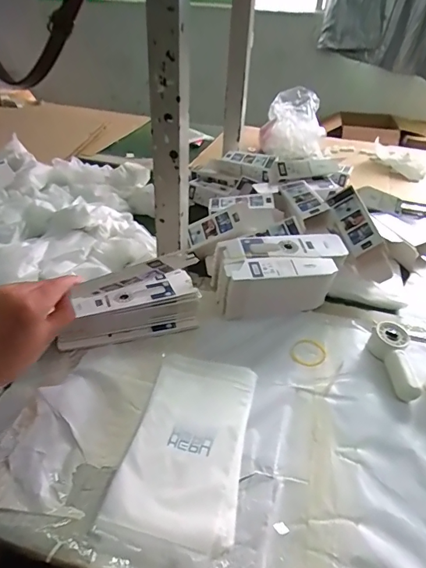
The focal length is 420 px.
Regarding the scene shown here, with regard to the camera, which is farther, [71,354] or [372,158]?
[372,158]

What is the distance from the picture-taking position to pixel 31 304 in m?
0.40

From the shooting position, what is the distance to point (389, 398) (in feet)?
1.71

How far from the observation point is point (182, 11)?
0.47 metres

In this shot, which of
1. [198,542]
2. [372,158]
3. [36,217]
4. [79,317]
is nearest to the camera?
[198,542]

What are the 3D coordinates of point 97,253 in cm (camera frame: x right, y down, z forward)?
(-18.9, -5.0, 68.1)

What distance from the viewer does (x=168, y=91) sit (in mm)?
506

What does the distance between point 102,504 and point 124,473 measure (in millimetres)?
35

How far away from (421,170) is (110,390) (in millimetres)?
981

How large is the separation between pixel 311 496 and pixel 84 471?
0.772 feet

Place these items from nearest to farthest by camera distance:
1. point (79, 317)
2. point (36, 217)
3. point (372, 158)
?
point (79, 317) → point (36, 217) → point (372, 158)

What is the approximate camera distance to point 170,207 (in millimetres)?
619

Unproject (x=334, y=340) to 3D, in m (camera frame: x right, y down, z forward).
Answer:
(0.175, 0.082, 0.600)

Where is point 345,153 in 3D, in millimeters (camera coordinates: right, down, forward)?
(391, -386, 1229)

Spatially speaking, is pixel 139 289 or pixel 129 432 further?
pixel 139 289

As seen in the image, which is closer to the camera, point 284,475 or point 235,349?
point 284,475

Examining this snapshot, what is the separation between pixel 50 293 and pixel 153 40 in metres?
0.32

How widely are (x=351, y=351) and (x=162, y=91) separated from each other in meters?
0.42

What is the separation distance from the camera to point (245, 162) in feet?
3.07

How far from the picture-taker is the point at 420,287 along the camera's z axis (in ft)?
2.46

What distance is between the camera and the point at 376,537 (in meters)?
0.40

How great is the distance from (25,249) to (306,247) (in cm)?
41.7

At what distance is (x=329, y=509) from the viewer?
1.364 ft
